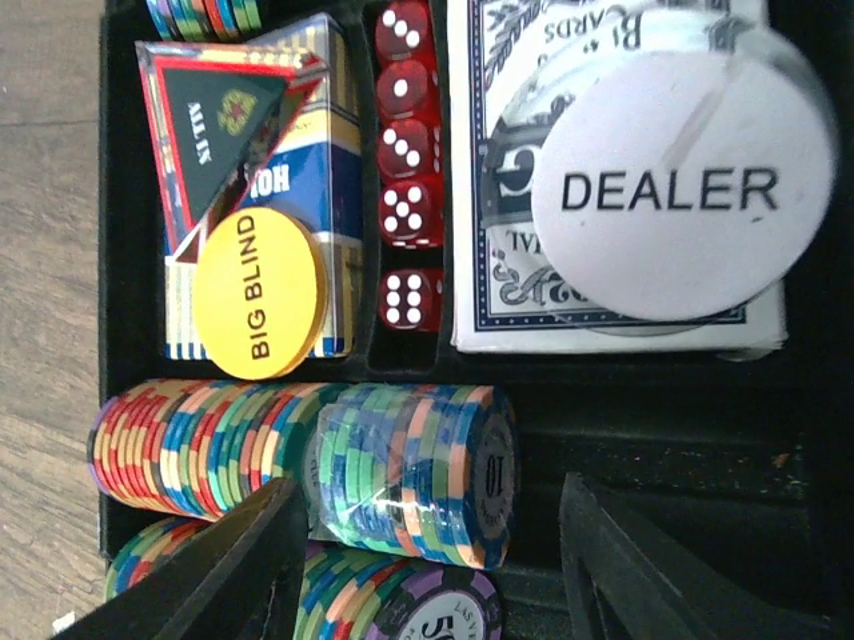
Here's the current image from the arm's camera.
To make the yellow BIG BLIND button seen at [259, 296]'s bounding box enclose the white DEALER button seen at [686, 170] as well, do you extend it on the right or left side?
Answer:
Right
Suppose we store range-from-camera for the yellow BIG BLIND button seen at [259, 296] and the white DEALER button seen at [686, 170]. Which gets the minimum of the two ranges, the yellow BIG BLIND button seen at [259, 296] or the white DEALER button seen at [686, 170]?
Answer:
The white DEALER button
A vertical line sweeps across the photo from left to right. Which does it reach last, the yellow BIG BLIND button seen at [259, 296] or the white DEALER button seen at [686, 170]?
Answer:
The white DEALER button
